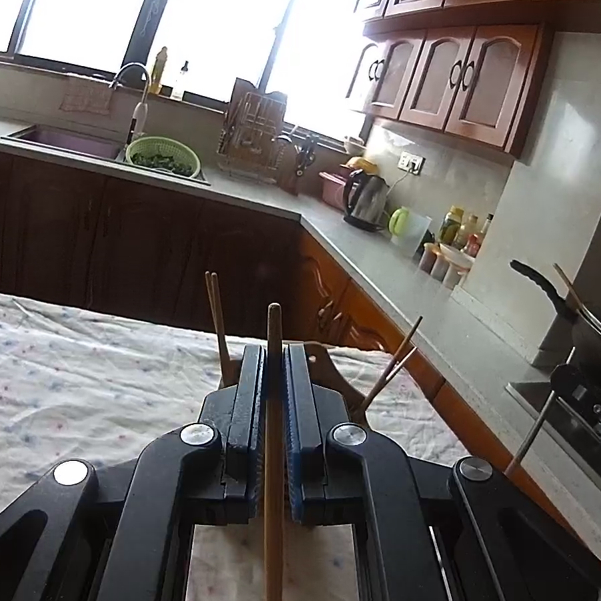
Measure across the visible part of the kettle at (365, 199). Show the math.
Real size: about 18.3 cm
Opposite edges: (342, 195), (384, 204)
Size in pixels = sqrt((384 - 342)^2 + (204 - 195)^2) = 43 px
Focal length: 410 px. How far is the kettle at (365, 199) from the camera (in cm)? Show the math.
Distance from the camera = focal length * real size / size in pixels = 410 * 18.3 / 43 = 174.5 cm
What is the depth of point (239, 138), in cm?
177.3
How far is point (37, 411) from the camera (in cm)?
38.7
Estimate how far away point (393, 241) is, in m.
1.515
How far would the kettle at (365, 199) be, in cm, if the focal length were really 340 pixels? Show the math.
Distance from the camera = focal length * real size / size in pixels = 340 * 18.3 / 43 = 144.7 cm
